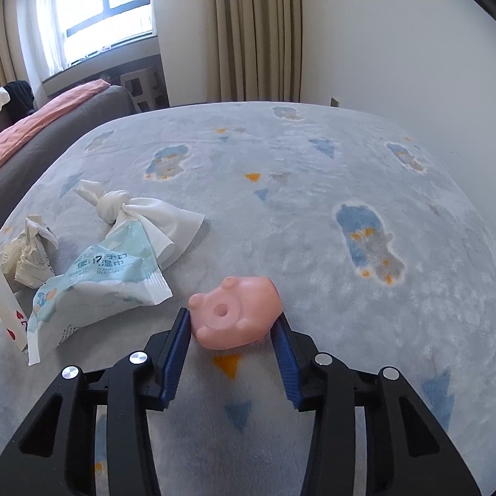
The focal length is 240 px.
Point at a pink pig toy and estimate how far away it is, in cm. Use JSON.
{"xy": [237, 311], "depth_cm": 10.3}
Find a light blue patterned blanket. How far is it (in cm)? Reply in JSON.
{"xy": [307, 191], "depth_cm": 20.5}
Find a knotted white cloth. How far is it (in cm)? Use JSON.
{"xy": [139, 214], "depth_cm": 17.1}
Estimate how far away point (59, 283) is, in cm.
11.1
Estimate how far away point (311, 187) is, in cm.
20.9
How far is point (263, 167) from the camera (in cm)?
23.2
